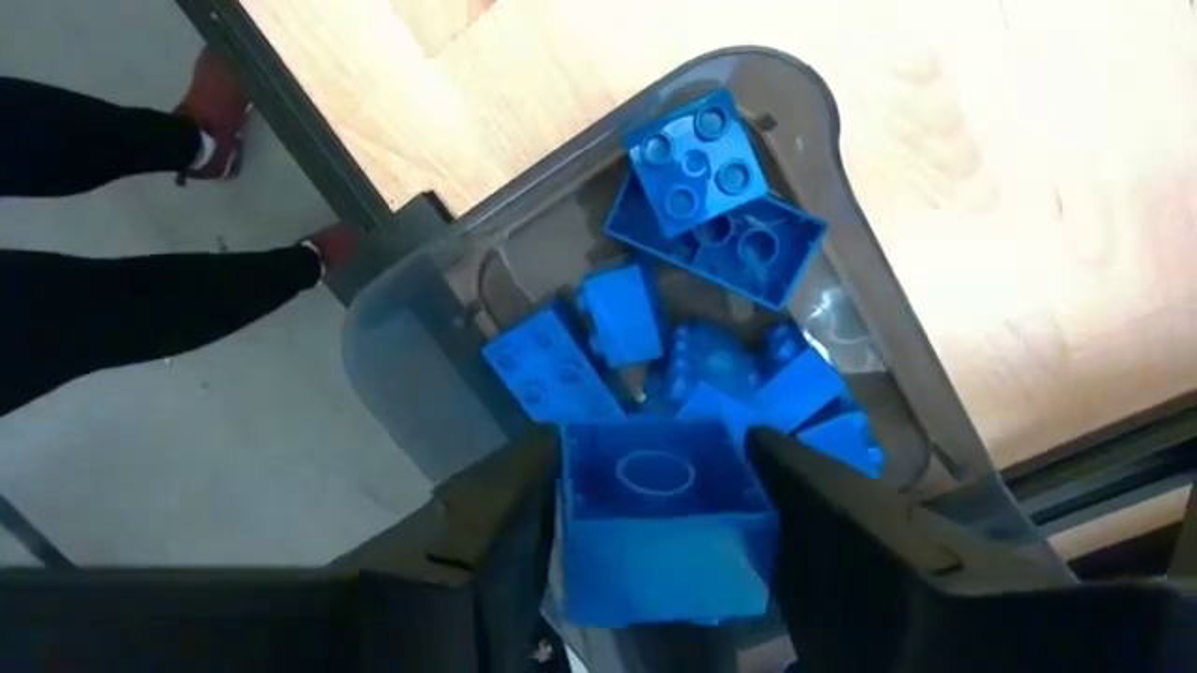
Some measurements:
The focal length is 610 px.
width (the blue block) - 2.9 cm
sensor-to-blue block distance - 8.6 cm
